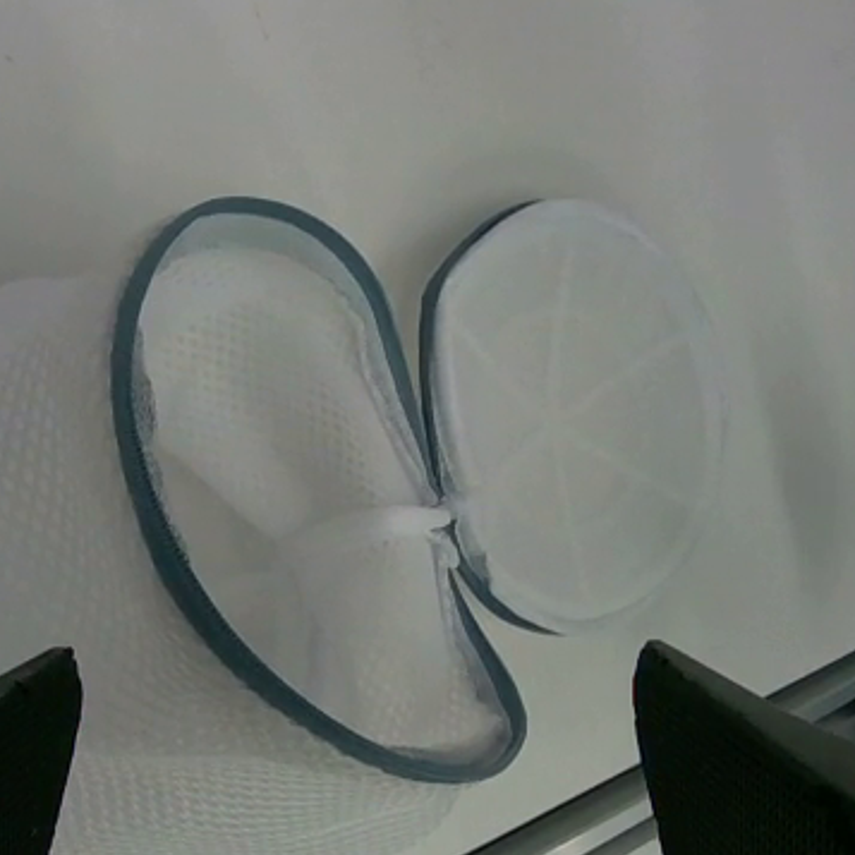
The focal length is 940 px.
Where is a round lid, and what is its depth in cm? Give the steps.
Pixel: (566, 341)
Edge pixels: (537, 202), (610, 615)
Size in pixels = sqrt((610 - 537)**2 + (615 - 202)**2) = 419 px
True size ~ 16.7 cm
Depth = focal length * true size / size in pixels = 940 * 16.7 / 419 = 37.5 cm
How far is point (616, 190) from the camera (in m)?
0.387
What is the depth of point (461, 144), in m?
0.350
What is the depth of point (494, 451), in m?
0.358
